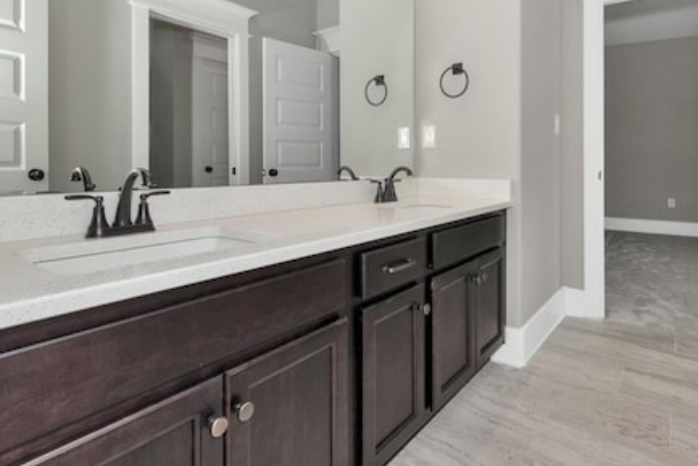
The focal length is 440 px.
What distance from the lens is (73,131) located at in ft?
3.97

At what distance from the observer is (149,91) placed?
1.33m

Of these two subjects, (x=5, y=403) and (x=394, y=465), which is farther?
(x=394, y=465)

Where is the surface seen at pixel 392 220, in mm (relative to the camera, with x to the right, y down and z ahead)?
(152, -48, 1458)

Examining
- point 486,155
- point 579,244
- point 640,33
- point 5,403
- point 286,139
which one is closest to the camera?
point 5,403

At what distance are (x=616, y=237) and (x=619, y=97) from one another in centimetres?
209

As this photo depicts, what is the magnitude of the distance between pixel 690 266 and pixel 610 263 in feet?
2.29

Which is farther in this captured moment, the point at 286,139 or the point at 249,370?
the point at 286,139

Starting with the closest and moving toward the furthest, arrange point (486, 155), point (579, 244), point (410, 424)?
point (410, 424) < point (486, 155) < point (579, 244)

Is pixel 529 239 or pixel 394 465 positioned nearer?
pixel 394 465

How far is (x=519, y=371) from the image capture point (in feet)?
7.12

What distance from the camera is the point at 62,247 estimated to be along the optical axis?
3.66 ft

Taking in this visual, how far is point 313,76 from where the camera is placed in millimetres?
1870

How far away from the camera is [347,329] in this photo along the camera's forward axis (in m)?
1.22

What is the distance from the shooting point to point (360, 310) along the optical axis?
1.27 meters

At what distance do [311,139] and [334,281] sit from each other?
3.02 ft

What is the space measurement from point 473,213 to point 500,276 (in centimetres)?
50

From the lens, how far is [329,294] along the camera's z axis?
115cm

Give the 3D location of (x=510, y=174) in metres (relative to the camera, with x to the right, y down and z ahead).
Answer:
(0.83, -0.30, 2.16)

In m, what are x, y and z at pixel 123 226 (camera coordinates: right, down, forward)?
(-0.60, -0.02, 1.25)

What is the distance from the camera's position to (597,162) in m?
2.68

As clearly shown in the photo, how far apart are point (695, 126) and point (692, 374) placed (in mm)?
4892

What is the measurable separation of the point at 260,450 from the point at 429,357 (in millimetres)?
758
